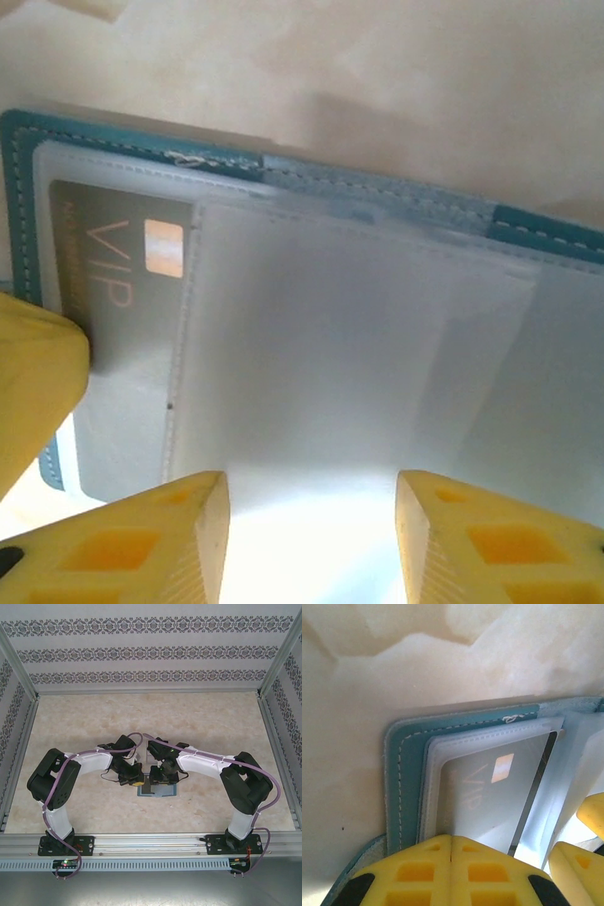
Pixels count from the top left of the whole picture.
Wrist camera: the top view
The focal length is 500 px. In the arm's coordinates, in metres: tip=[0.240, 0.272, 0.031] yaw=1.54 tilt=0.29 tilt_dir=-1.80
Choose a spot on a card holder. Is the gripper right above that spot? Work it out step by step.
Card holder: pixel (22, 165)
Spot straight below the gripper: (338, 429)
Offset right in the image ~ -0.071 m
Offset up in the image ~ 0.056 m
Image right, in the arm's axes = (cos(yaw), sin(yaw)) = (cos(1.54), sin(1.54)) = (0.031, 1.000)
Image up, in the arm's axes = (-sin(yaw), cos(yaw)) = (-1.000, 0.031)
Move = offset right * image right + offset up * image up = -0.071 * (0.031, 1.000) + 0.056 * (-1.000, 0.031) = (-0.058, -0.069) m
Goal = tip + move = (0.240, 0.272) + (-0.058, -0.069) = (0.182, 0.203) m
Distance to move = sqrt((-0.058)**2 + (-0.069)**2) = 0.090 m
Lined up (within 0.02 m)? 0.090 >= 0.02, so no
